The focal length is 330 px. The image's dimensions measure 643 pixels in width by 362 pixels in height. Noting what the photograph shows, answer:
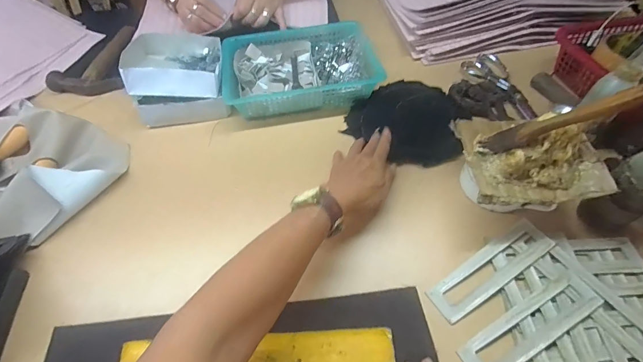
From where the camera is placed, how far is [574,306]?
0.353 meters

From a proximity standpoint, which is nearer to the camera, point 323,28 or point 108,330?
point 108,330

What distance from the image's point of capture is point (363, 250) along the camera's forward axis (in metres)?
0.403

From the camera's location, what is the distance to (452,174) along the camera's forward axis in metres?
0.456

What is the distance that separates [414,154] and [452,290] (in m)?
0.189

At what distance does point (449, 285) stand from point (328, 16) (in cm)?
52.0

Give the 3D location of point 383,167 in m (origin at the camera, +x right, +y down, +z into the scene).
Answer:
(0.076, -0.017, 0.416)

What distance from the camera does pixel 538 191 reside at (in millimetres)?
368

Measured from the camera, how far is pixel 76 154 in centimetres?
48.4

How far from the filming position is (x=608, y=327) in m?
0.343

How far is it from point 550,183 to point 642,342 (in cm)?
16.6

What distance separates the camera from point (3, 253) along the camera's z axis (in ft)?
1.163

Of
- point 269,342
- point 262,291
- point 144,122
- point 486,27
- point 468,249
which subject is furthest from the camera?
point 486,27

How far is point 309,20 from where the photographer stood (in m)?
0.625

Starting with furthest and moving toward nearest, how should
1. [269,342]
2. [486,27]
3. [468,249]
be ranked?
[486,27], [468,249], [269,342]

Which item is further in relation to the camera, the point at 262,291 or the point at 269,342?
the point at 269,342

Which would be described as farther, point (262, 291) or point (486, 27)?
point (486, 27)

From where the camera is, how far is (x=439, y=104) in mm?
531

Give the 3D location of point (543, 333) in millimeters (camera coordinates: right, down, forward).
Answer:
(217, 149, 340)

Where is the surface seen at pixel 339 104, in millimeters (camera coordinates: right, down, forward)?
(28, -124, 538)

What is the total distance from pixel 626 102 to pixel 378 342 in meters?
0.298

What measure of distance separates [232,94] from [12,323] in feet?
1.265

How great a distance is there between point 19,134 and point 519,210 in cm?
68.8
